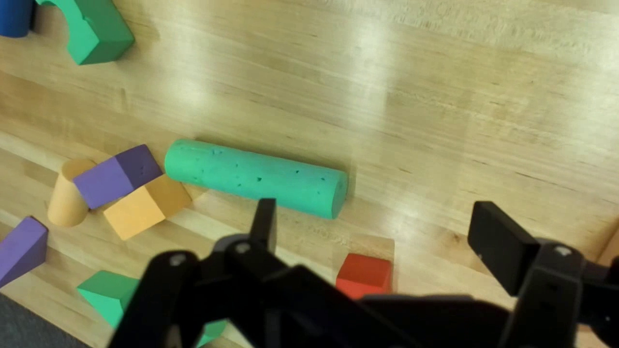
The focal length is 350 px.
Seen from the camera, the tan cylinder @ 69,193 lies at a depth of 15in.
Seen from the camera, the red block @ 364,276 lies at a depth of 11in.
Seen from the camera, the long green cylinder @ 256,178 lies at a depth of 11in.
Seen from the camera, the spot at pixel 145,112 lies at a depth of 14in.
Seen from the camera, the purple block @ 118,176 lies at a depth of 13in.
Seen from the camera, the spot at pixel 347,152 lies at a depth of 11in.
